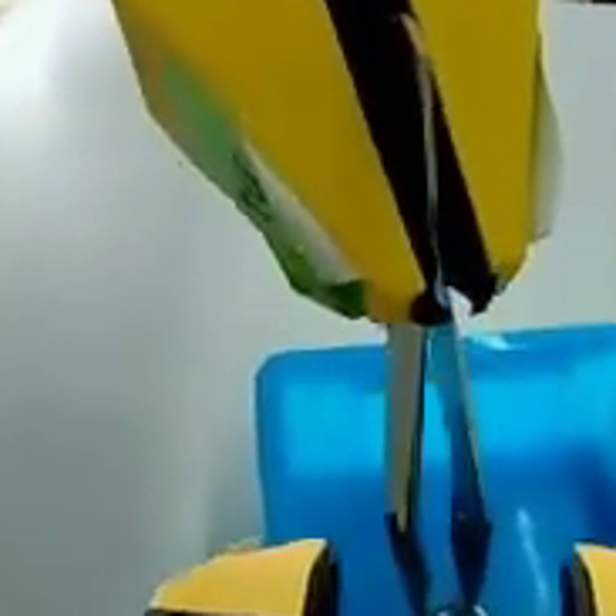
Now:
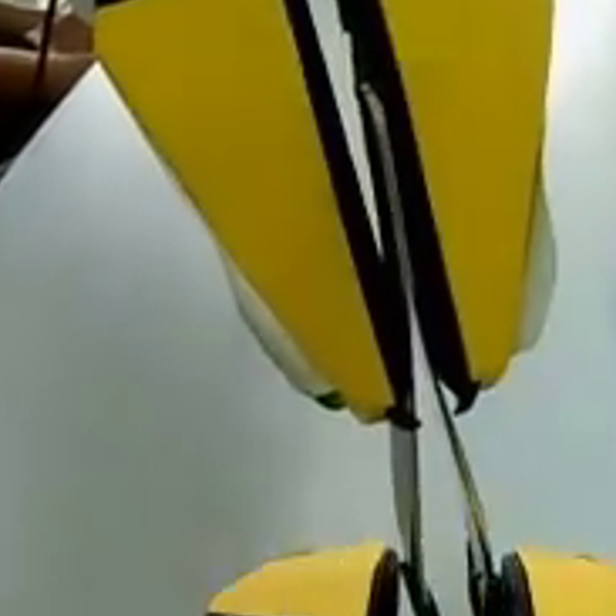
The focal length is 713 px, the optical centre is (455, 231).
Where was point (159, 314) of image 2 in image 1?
out of view
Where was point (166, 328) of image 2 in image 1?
out of view
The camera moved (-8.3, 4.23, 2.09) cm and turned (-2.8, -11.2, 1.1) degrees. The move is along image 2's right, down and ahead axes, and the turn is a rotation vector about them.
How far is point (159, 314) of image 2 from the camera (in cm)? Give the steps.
Match in image 1: out of view, so can't triangulate
Depth by eye ≈ 21.3 cm
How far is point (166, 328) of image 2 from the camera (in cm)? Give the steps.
Match in image 1: out of view, so can't triangulate
Depth by eye ≈ 20.9 cm
